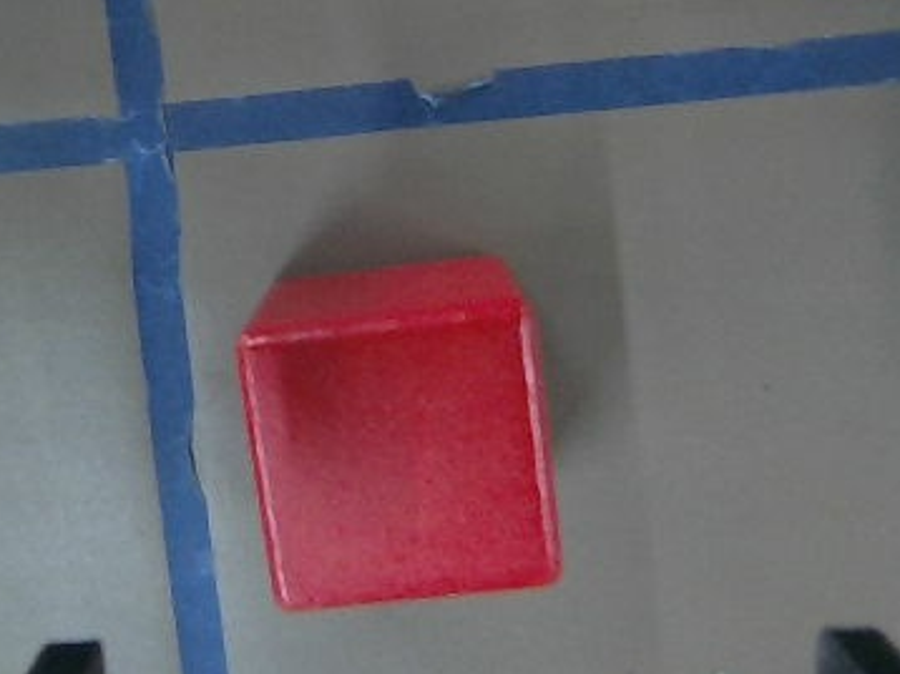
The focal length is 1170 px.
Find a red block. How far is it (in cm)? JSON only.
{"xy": [393, 378], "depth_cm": 19.1}
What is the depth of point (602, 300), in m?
0.237
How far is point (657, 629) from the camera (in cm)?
24.6
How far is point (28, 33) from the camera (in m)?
0.233
